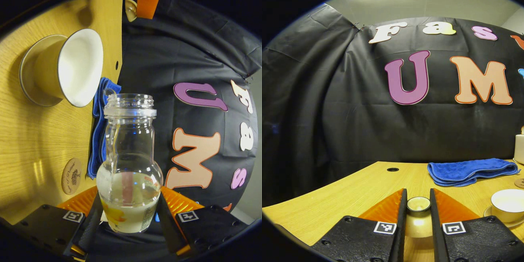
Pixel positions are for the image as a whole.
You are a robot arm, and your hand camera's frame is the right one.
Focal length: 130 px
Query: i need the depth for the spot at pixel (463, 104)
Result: 53.8 cm
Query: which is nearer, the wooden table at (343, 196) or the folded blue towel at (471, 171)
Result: the wooden table
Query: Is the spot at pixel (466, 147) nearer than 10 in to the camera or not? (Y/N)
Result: N
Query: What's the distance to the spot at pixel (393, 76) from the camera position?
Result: 65.6 cm
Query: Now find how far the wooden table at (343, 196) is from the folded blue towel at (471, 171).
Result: 39.7 cm
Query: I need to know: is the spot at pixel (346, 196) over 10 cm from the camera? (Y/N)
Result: Y
